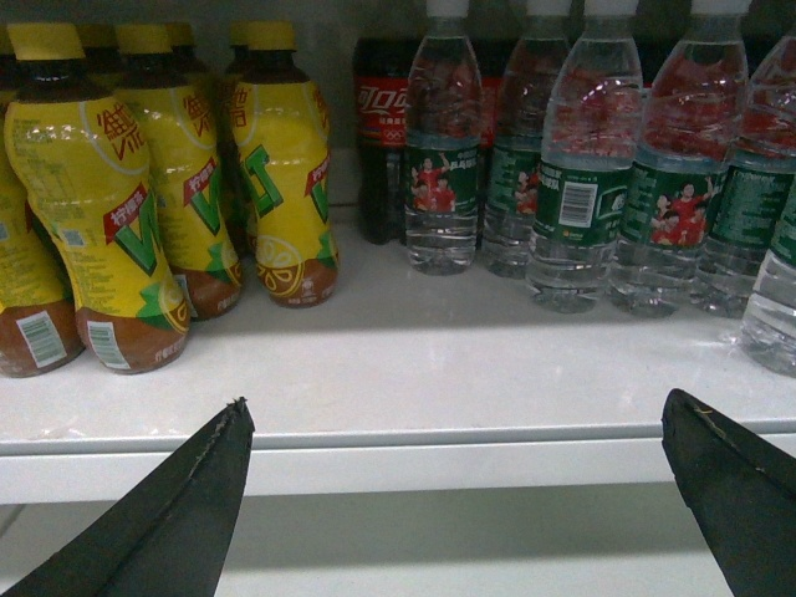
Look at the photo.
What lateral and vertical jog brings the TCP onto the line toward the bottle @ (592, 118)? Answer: Right by 11.1 centimetres and up by 1.6 centimetres.
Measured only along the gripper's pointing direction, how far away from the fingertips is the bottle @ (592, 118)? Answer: About 27.1 centimetres.
